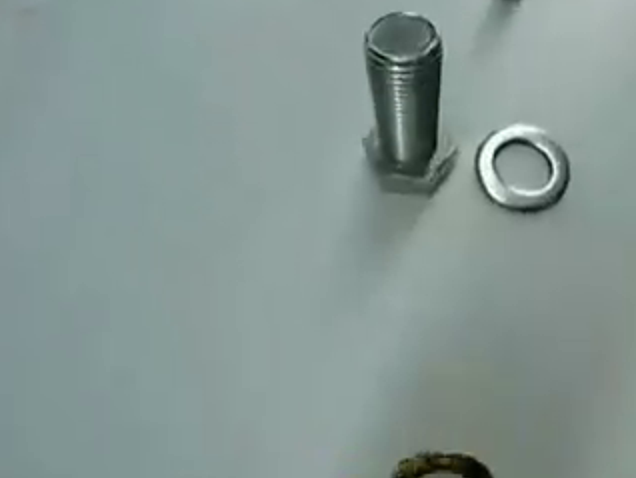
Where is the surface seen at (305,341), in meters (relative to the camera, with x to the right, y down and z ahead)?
(-0.005, 0.037, 0.154)

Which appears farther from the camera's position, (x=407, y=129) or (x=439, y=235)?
(x=439, y=235)

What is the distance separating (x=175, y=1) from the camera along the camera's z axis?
9.31 inches

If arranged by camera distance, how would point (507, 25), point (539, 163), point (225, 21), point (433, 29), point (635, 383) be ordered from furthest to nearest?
point (225, 21)
point (507, 25)
point (539, 163)
point (635, 383)
point (433, 29)

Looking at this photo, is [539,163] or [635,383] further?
[539,163]

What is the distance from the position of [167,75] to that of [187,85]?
20mm

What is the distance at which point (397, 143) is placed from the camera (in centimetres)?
13.0

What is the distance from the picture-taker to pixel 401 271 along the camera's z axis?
0.15 metres

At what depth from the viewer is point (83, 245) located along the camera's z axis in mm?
196

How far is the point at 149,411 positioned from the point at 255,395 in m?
0.05

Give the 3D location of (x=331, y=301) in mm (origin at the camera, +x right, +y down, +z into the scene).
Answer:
(5, 23, 156)

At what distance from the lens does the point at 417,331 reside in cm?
14.5

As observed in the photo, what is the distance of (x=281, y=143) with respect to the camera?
7.08 inches

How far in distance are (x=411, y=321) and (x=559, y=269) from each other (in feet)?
0.19

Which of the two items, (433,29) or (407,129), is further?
(407,129)

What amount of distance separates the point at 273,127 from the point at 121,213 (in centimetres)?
8.4

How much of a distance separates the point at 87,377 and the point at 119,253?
6.0 centimetres

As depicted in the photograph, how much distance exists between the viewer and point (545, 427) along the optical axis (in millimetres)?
123

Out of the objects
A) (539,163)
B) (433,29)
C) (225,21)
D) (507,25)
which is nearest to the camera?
(433,29)

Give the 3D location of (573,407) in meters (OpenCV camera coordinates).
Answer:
(0.089, 0.059, 0.122)

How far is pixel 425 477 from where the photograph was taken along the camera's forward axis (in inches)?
4.90

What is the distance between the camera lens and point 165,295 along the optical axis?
175mm

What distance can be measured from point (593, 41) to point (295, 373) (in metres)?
0.21
